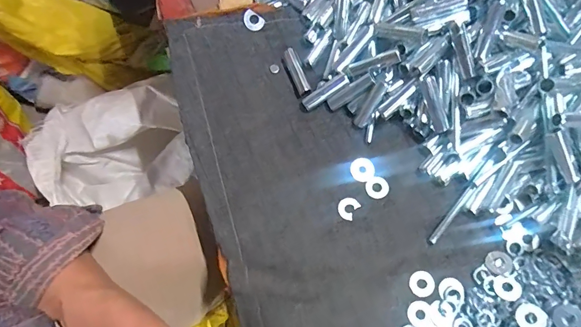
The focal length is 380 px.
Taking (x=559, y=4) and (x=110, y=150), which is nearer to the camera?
(x=559, y=4)

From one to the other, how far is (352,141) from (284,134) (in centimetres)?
5.9

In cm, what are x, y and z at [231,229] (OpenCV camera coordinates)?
(-4.7, 5.3, 30.2)

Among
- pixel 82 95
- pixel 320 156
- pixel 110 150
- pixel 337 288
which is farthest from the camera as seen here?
pixel 82 95

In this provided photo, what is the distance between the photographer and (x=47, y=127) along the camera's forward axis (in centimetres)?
70.6

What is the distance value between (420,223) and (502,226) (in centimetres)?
6.4

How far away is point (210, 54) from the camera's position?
0.34 m

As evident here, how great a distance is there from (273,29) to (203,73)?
3.02 inches

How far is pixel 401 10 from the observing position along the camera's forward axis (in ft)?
1.05

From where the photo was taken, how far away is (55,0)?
747 mm

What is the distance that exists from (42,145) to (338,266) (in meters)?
0.64

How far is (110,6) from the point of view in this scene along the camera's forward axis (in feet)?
2.67

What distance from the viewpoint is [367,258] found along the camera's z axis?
0.969 ft

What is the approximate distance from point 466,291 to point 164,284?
0.25 metres

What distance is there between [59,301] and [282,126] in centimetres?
21.3

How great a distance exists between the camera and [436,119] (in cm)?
30.9

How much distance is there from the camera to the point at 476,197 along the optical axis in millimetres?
296

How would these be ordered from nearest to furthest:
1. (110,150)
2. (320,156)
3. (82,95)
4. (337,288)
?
1. (337,288)
2. (320,156)
3. (110,150)
4. (82,95)

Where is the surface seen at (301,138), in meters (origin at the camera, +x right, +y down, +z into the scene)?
(0.010, -0.022, 0.326)

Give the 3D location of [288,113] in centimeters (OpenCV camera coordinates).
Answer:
(-0.1, -4.3, 33.3)

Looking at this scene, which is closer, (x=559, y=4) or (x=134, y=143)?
(x=559, y=4)

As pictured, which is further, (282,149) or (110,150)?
(110,150)

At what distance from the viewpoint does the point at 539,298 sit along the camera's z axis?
0.27m
